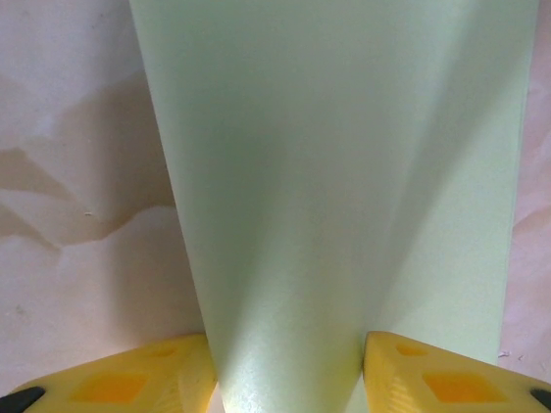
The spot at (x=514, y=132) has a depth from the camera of 9.8 cm.
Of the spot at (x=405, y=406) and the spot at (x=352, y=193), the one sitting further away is the spot at (x=352, y=193).
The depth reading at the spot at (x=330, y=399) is 9.9 cm.
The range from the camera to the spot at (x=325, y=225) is 8.6 cm.
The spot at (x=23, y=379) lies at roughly 8.0 cm from the camera.
